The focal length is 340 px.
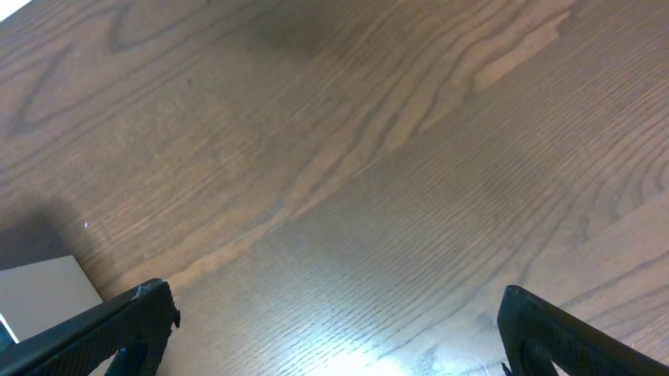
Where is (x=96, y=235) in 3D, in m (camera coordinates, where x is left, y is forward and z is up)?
(0.244, 0.349, -0.051)

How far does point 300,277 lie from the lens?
340 mm

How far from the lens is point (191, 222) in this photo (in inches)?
13.60

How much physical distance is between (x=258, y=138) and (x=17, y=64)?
27.2cm

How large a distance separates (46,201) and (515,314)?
0.437 metres

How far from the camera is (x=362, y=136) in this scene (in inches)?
13.40

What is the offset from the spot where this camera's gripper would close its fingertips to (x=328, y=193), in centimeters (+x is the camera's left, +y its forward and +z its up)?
(0.3, 24.6, 2.8)

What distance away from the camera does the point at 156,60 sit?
0.351 meters

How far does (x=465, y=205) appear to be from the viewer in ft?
1.100

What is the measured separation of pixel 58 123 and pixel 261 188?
0.750 feet

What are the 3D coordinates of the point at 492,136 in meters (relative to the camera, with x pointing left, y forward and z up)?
(-0.160, 0.336, 0.050)

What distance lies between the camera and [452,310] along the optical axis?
0.334 m

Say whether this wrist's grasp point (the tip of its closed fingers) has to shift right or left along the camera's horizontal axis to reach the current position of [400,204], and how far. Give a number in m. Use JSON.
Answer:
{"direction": "right", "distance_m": 0.069}

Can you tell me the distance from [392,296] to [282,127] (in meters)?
0.201

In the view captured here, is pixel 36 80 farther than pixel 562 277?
Yes

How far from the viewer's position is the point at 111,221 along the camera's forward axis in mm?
349

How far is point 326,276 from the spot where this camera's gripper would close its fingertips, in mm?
251

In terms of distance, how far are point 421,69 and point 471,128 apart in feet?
0.255

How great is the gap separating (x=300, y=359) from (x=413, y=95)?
0.288m

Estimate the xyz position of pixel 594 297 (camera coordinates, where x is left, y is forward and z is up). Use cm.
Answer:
(-25.8, 32.9, -10.9)

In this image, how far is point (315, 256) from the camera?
34.0cm

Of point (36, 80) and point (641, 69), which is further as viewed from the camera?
point (36, 80)

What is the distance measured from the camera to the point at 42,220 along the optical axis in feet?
1.155

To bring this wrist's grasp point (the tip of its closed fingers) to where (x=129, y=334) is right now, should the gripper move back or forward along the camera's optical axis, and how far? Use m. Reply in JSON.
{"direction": "back", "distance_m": 0.019}

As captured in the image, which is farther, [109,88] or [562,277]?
[109,88]
